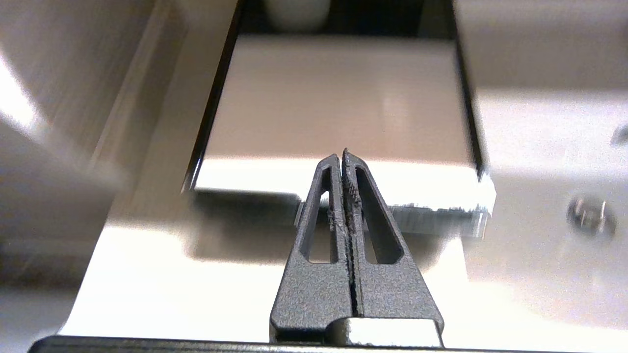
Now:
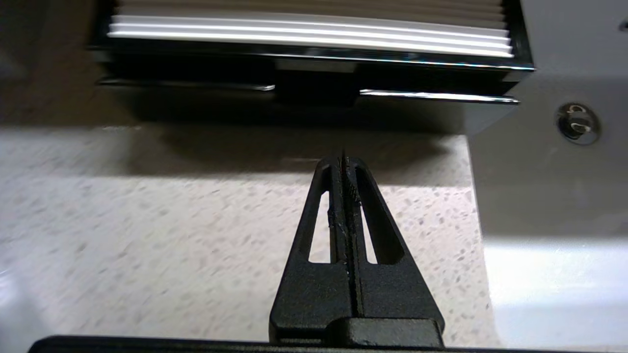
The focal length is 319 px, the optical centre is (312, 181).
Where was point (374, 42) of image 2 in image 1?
hidden
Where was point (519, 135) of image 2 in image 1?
[532, 222]
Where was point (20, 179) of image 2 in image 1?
[123, 257]
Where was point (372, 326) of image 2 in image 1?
on the gripper
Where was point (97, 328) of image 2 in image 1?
out of view
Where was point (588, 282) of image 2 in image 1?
out of view
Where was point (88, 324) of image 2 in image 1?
out of view
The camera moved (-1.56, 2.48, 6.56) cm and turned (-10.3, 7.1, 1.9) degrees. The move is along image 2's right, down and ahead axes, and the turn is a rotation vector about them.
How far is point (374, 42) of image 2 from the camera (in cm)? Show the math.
In image 1: hidden, so can't triangulate
Estimated depth: about 15.7 cm
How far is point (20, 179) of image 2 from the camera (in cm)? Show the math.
In image 1: (123, 257)
Lens distortion: small
Corrected for the turn = (123, 257) rotated by (10.3, -7.1, -1.9) degrees = (74, 209)
Shift in x = 74 - 20 = 54 px
Pixels from centre = 74 - 312 = -238 px
Depth = (focal length * move right - pixels from centre * move ahead) / shift = (319 * (-1.56) - (-238) * 6.56) / 54 = (-497.64 - (-1561.28)) / 54 = 1063.64 / 54 = 19.7 cm
